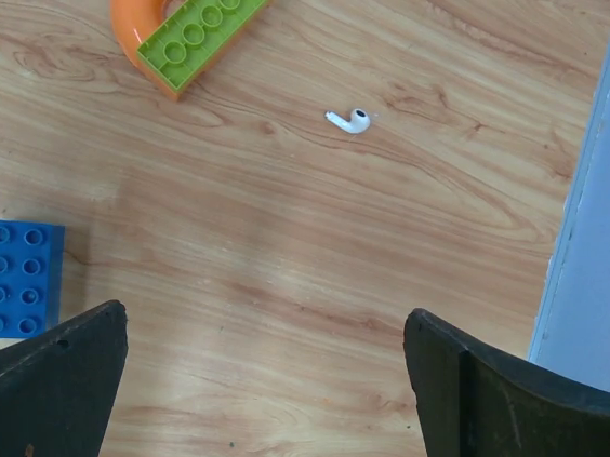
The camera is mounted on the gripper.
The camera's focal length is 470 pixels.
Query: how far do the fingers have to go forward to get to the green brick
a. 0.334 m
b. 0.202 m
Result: b. 0.202 m
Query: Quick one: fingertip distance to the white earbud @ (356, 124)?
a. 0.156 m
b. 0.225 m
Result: b. 0.225 m
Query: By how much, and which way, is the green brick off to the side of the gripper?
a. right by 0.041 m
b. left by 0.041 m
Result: b. left by 0.041 m
